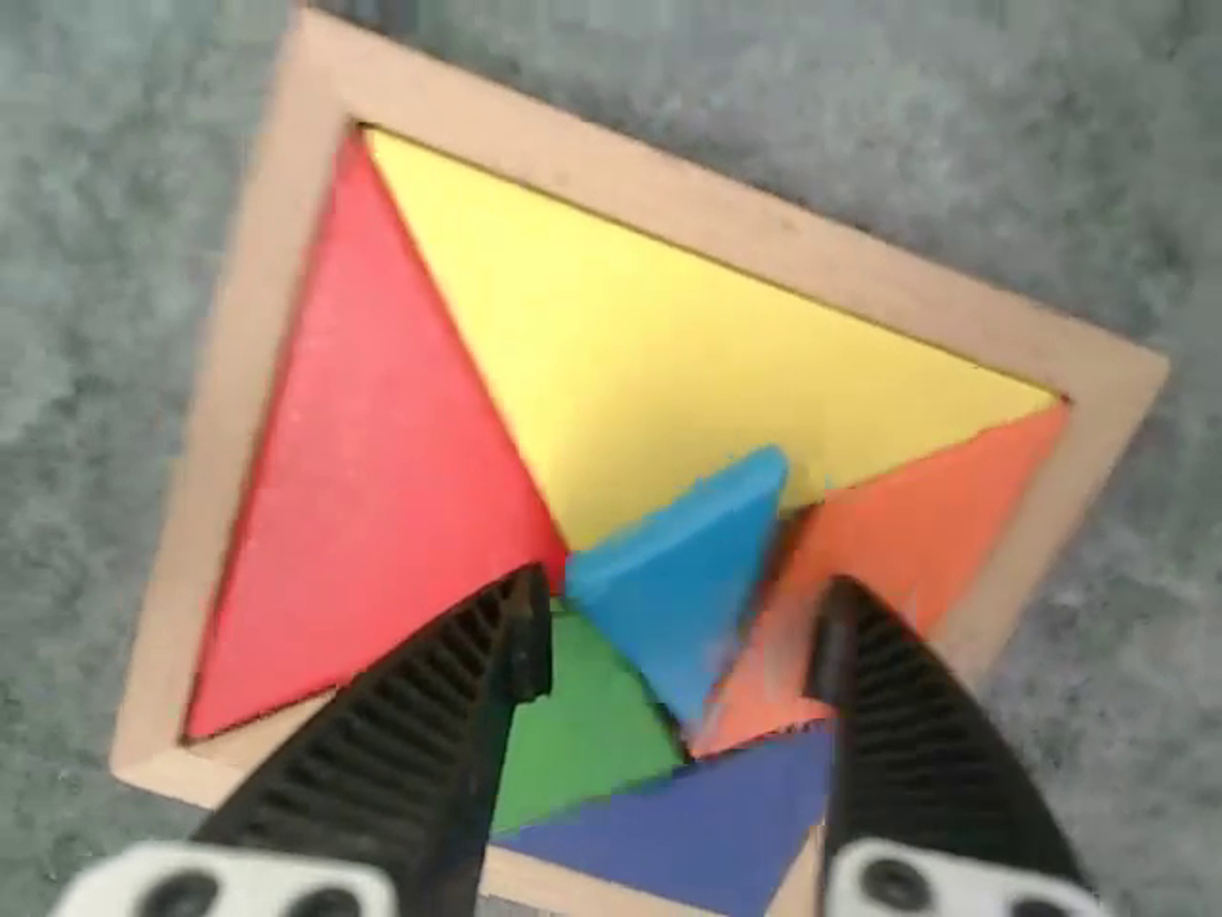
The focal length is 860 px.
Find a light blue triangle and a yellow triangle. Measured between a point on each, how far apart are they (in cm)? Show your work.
Light blue triangle: pixel (678, 575), depth ≈ 12.4 cm
Yellow triangle: pixel (650, 344), depth ≈ 11.6 cm
Offset across the image ≈ 3.3 cm
Depth offset = 12.4 - 11.6 = 0.8 cm
Straight-line distance = √(offset across the image² + depth offset²) = √(3.3² + 0.8²) = 3.4 cm
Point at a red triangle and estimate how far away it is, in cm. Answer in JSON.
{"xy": [365, 480], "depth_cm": 12.4}
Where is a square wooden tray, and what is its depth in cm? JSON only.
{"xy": [231, 365], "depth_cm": 11.8}
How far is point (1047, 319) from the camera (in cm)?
11.4
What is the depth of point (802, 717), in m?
0.135
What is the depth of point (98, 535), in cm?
13.4
